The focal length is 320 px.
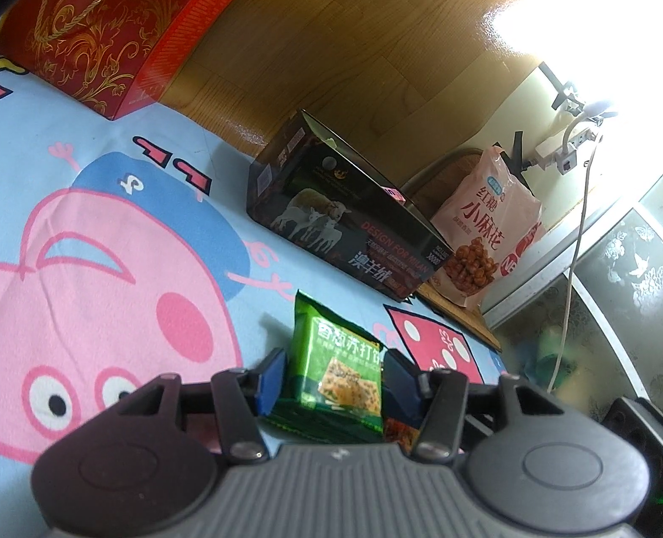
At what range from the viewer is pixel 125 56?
16.0 cm

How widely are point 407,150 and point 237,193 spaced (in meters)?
0.268

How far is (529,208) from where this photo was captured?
1.471ft

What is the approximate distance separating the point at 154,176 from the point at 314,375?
16.8cm

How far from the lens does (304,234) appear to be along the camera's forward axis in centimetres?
26.5

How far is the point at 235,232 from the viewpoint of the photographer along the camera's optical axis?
215 mm

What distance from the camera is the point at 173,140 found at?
9.25 inches

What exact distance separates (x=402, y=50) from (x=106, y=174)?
337 millimetres

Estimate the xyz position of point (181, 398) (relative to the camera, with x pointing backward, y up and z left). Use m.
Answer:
(-0.080, -0.038, 0.045)

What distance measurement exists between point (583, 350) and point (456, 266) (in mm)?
428

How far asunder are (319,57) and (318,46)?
0.014m

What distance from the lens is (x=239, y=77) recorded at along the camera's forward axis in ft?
0.987

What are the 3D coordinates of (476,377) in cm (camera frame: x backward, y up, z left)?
(-36.7, -14.2, -19.1)

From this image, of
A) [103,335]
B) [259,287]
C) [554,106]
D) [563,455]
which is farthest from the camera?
[554,106]

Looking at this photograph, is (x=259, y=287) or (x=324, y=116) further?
(x=324, y=116)

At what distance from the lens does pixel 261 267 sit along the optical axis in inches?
8.25

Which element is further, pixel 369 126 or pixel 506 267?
pixel 506 267

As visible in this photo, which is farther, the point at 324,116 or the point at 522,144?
the point at 522,144

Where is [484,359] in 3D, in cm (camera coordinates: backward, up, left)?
(-45.1, -14.4, -24.7)

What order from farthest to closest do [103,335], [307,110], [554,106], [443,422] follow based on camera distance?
[554,106]
[307,110]
[103,335]
[443,422]

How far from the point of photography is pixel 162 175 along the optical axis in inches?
7.61

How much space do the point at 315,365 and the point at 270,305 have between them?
0.196ft

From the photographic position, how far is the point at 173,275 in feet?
0.486
